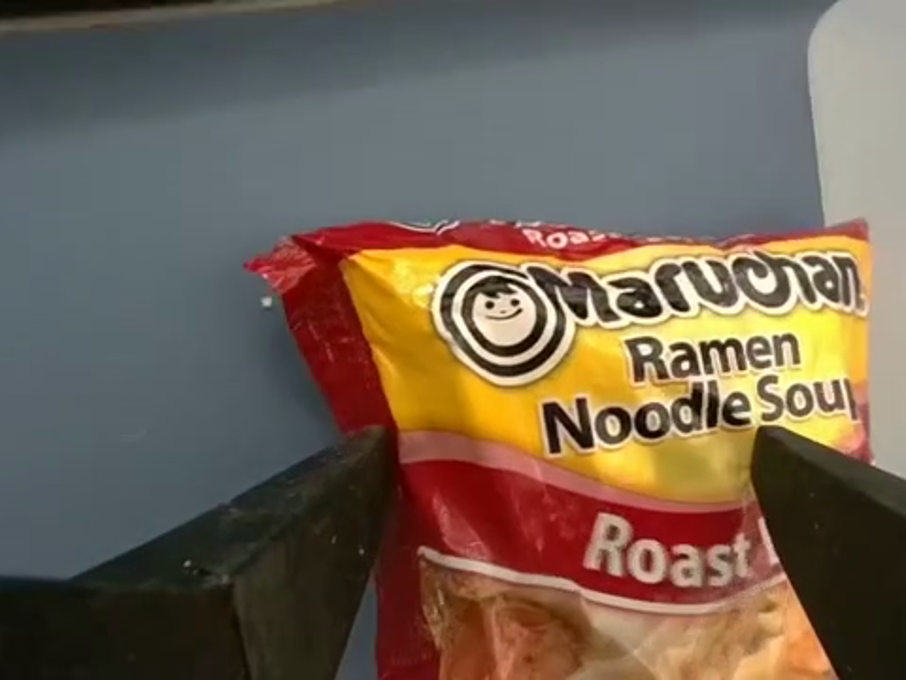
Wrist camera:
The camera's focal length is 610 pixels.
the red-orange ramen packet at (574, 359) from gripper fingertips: 2.3 cm
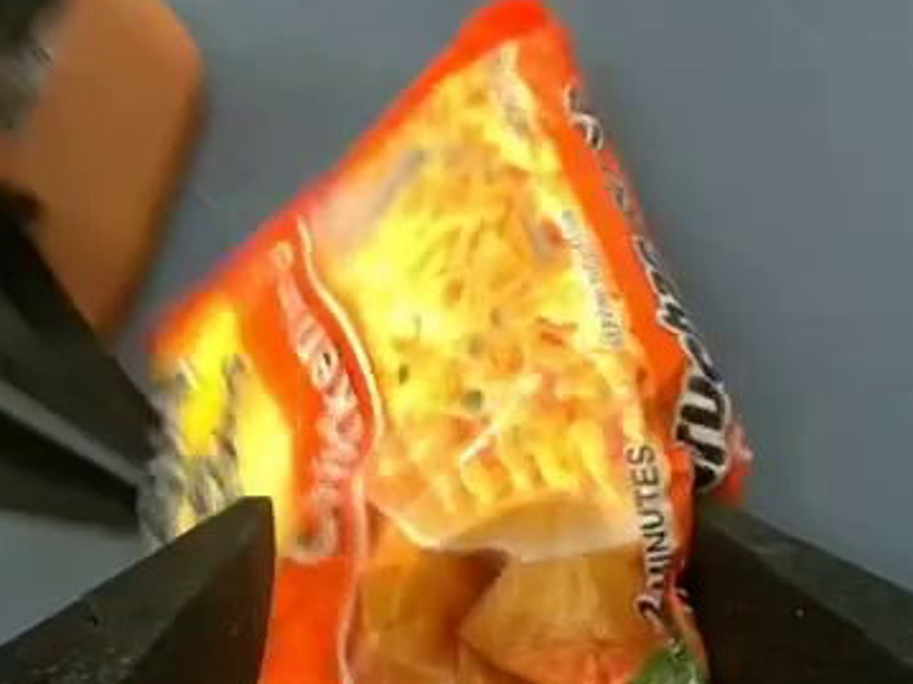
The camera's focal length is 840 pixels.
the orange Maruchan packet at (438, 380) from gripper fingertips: 2.5 cm
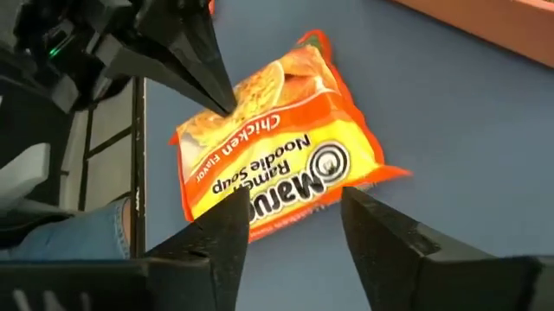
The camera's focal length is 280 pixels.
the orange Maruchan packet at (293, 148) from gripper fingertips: 5.4 cm
